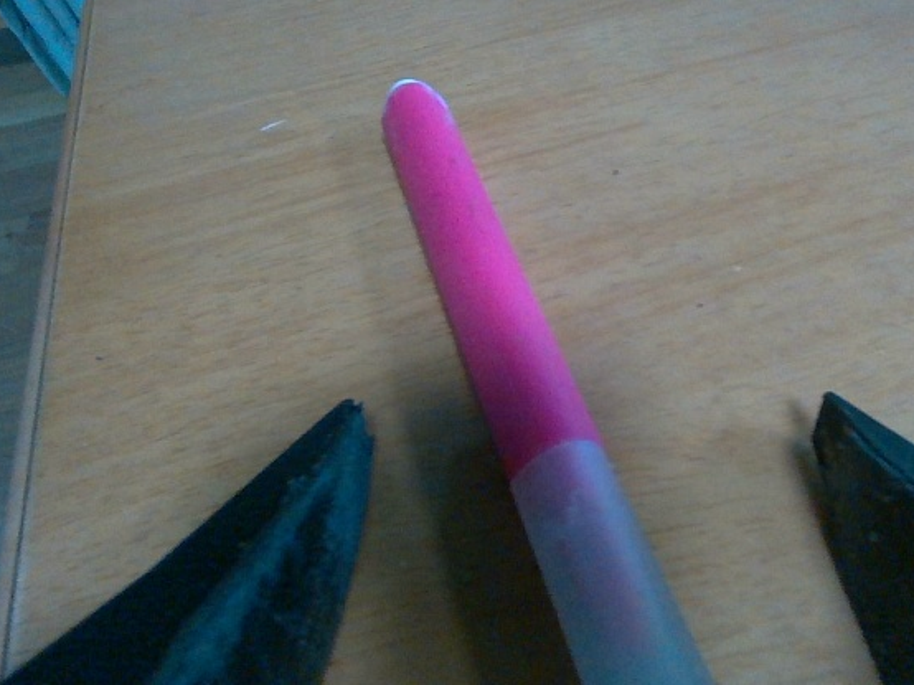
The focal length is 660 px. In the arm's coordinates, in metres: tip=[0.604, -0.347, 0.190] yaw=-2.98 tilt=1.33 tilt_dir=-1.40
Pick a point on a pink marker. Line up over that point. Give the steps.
Pink marker: pixel (626, 631)
Where the gripper would land: (575, 436)
Offset right in the picture ≈ 0.004 m
Offset up in the picture ≈ -0.030 m
Picture right, in the arm's axes = (cos(yaw), sin(yaw)) = (cos(-2.98), sin(-2.98)) = (-0.987, -0.161)
Picture up, in the arm's axes = (-sin(yaw), cos(yaw)) = (0.161, -0.987)
Move = offset right × picture right + offset up × picture up = 0.004 × (-0.987, -0.161) + (-0.030) × (0.161, -0.987) = (-0.009, 0.029) m
Target = tip + move = (0.604, -0.347) + (-0.009, 0.029) = (0.595, -0.318) m
Distance to move = √((-0.009)² + 0.029²) = 0.030 m
Lined up already (within 0.02 m)? 0.030 ≥ 0.02, so no
